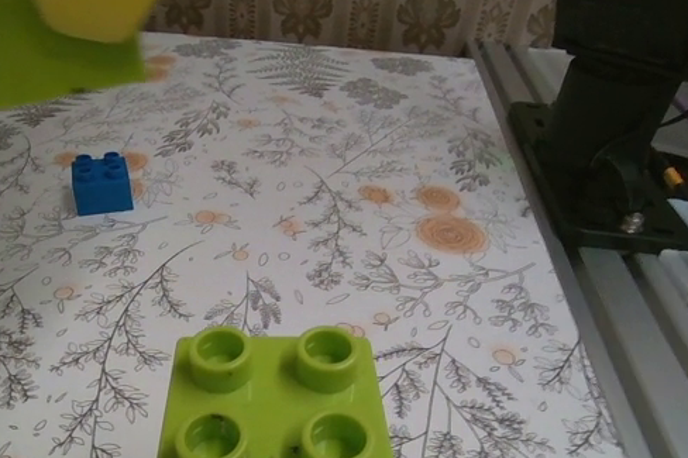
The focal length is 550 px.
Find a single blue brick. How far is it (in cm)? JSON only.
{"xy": [100, 185], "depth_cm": 30.5}
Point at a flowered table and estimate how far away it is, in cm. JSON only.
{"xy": [399, 182], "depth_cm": 35.5}
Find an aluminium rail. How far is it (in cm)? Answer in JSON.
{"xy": [639, 395], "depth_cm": 22.4}
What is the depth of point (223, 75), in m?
0.500
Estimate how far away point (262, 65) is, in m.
0.524
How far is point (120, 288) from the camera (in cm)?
26.4
